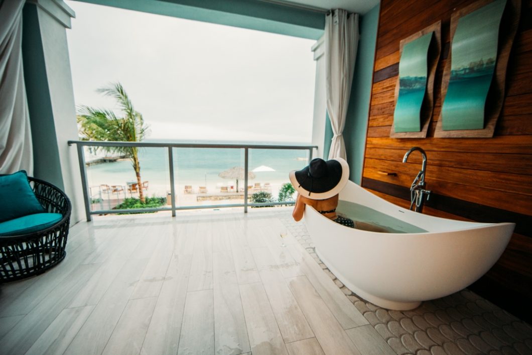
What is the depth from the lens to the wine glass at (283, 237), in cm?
195.8
